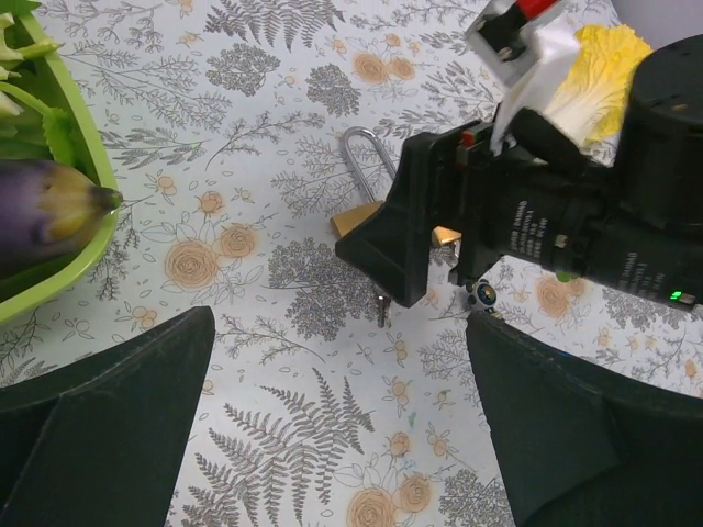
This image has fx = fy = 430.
pixel 135,415 distance to camera (cm)	10
depth of pixel 245,184 (cm)	37
pixel 372,463 / pixel 536,277 distance (cm)	26
pixel 517,294 depth (from camera) (cm)	44
pixel 372,463 camera depth (cm)	34
pixel 637,320 depth value (cm)	50
depth at pixel 377,149 (cm)	43
